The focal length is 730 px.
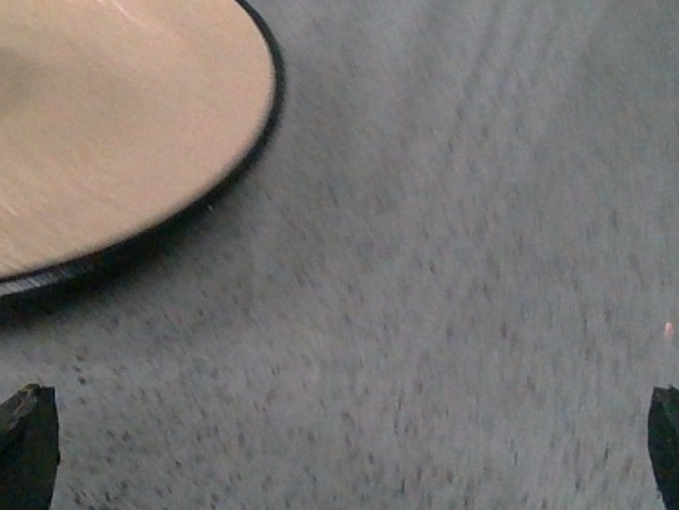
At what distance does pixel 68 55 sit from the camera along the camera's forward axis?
270 millimetres

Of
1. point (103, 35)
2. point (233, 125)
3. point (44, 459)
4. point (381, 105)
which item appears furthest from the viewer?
point (381, 105)

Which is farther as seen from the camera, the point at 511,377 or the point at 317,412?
the point at 511,377

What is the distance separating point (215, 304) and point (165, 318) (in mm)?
17

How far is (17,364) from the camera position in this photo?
195 mm

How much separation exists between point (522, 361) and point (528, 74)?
0.201 meters

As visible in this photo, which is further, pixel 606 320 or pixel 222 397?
pixel 606 320

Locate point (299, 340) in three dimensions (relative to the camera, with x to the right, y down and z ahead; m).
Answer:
(-0.013, 0.026, 0.223)

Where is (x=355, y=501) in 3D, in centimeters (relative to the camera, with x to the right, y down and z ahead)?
(0.4, 6.3, 18.9)

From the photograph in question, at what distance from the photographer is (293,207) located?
269 millimetres

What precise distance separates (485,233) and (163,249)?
12.1 cm

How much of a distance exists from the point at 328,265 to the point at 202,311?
4.9 centimetres

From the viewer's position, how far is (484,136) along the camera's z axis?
332mm

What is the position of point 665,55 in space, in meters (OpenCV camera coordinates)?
(0.187, -0.115, 0.434)

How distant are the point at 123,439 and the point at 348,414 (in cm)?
6.2

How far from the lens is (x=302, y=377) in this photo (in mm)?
214

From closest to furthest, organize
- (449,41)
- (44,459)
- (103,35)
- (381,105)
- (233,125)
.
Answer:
(44,459) < (233,125) < (103,35) < (381,105) < (449,41)

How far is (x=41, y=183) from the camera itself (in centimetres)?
21.7

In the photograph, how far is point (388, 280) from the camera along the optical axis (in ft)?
0.825

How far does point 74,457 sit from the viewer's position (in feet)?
0.590

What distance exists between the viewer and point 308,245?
0.838 feet

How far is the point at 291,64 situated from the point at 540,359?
186 millimetres

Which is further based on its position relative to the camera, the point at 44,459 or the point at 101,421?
the point at 101,421
